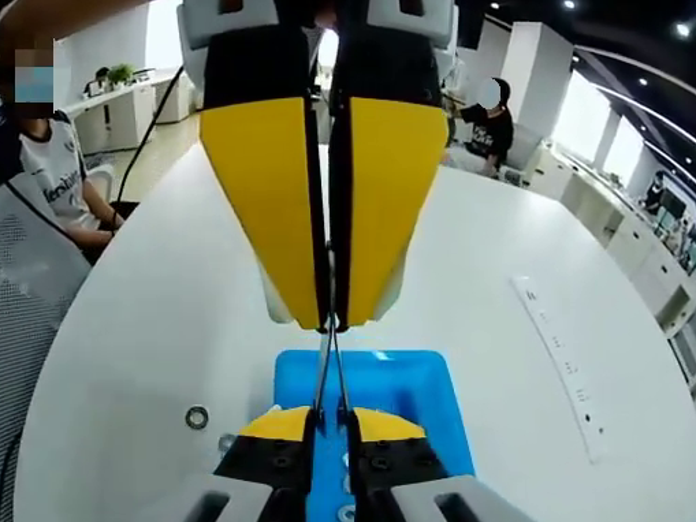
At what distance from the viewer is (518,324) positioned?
317 mm

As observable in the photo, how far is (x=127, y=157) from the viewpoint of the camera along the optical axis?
7.380ft

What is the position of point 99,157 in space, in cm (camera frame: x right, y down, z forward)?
(-279.6, -125.2, 222.7)

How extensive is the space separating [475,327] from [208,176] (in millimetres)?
485

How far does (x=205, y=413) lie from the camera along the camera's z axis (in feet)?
0.583

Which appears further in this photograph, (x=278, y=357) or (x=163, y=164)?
(x=163, y=164)

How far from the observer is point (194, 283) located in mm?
274

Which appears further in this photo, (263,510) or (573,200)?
(573,200)

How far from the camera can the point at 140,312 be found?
0.754 feet

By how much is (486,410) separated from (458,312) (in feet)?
0.399

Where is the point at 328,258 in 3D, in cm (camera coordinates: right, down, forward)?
(-0.4, 0.0, 6.3)

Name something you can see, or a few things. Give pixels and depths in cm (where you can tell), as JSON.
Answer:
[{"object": "thin metal tweezers", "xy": [323, 366]}, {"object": "blue container", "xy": [421, 411], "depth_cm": 20.0}]

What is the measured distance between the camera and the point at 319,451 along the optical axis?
174 millimetres

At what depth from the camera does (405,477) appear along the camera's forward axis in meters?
0.059

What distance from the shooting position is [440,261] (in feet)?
1.257

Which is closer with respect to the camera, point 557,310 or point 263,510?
point 263,510

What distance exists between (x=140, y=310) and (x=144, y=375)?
0.075 m

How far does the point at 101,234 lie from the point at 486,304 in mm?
864
